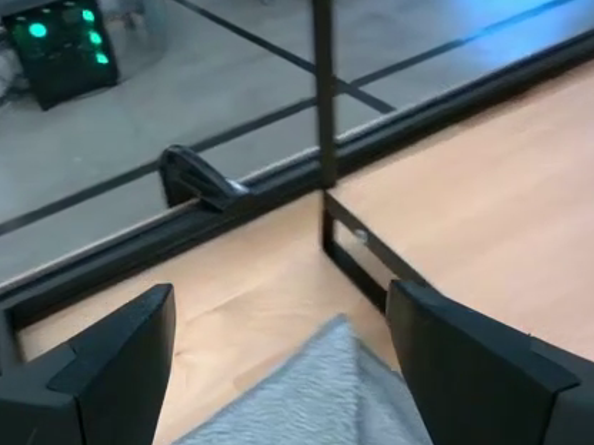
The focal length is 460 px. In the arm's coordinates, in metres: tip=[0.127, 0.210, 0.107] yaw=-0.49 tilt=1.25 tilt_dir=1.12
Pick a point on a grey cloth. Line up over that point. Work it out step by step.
Grey cloth: at (324, 421)
Spot straight below the gripper: (289, 442)
Offset right in the picture ≈ 0.014 m
Offset up in the picture ≈ 0.016 m
Picture right, in the arm's axes = (cos(yaw), sin(yaw)) = (cos(-0.49), sin(-0.49)) = (0.882, -0.471)
Picture up, in the arm's axes = (-sin(yaw), cos(yaw)) = (0.471, 0.882)
Move = offset right × picture right + offset up × picture up = 0.014 × (0.882, -0.471) + 0.016 × (0.471, 0.882) = (0.020, 0.008) m
New position = tip + move = (0.127, 0.210) + (0.020, 0.008) = (0.147, 0.218) m
Length of the move = √(0.020² + 0.008²) = 0.022 m
Lined up already (within 0.02 m)? 0.022 ≥ 0.02, so no
